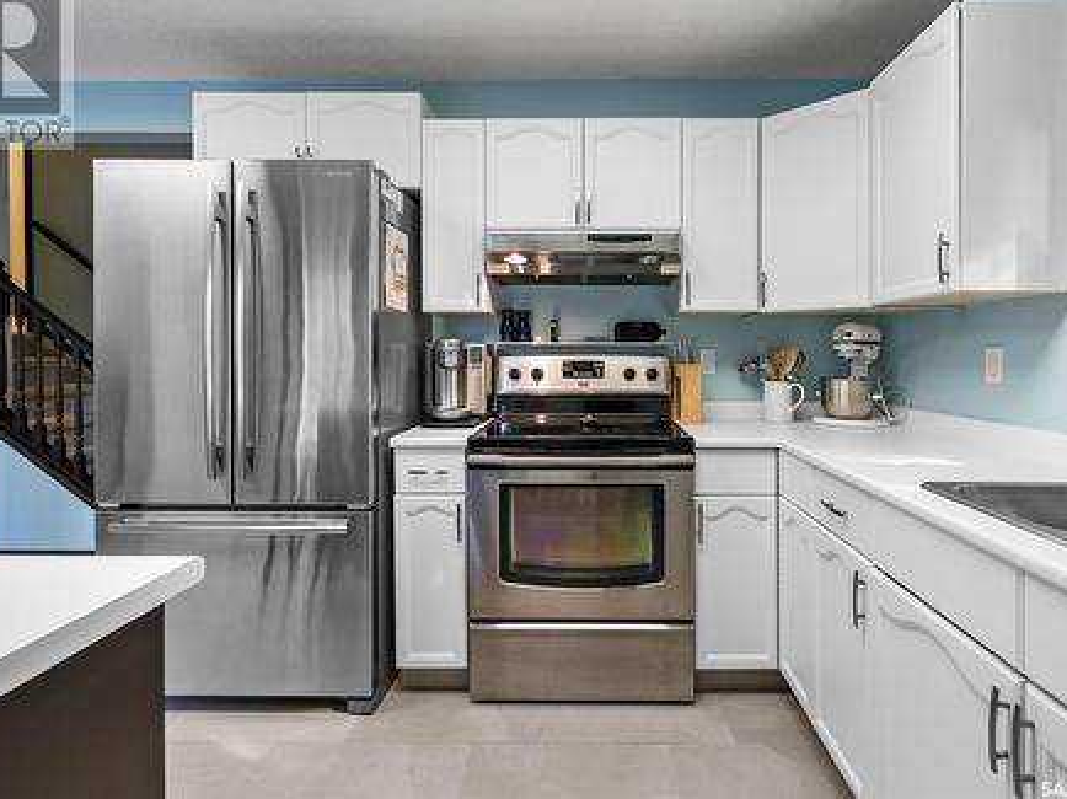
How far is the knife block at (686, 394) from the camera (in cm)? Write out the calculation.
Edges: (688, 362), (689, 425)
Actual size ≈ 27.9 cm
Size in pixels = √((689 − 688)² + (425 − 362)²) = 63 px
Focal length ≈ 730 px
Distance from the camera = focal length × actual size / size in pixels = 730 × 27.9 / 63 = 323.3 cm
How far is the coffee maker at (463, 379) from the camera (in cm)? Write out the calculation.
Edges: (458, 339), (458, 421)
Actual size ≈ 35.2 cm
Size in pixels = 421 − 339 = 82 px
Distance from the camera = focal length × actual size / size in pixels = 730 × 35.2 / 82 = 313.4 cm
